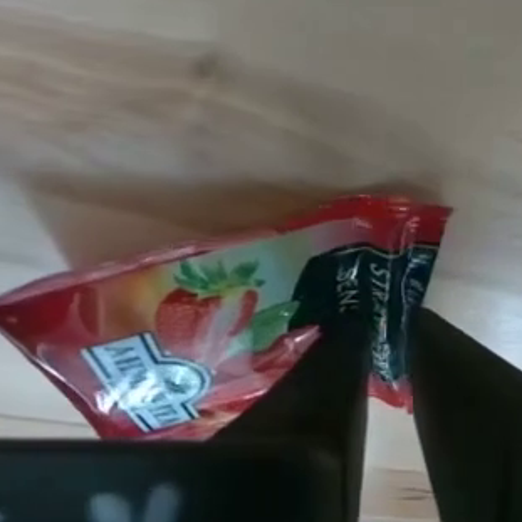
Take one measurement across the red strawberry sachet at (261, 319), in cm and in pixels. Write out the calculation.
Physical size: about 6.2 cm
Edges: (24, 354), (422, 296)
Size in the image = sqrt((422 - 24)^2 + (354 - 296)^2) = 402 px
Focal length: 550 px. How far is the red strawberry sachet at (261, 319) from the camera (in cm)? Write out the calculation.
Distance from the camera = focal length * physical size / size in the image = 550 * 6.2 / 402 = 8.5 cm
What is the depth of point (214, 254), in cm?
7.9
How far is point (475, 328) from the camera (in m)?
0.10
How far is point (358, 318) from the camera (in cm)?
8.9
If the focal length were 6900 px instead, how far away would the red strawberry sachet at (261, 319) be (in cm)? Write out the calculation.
Distance from the camera = focal length * physical size / size in the image = 6900 * 6.2 / 402 = 106.4 cm
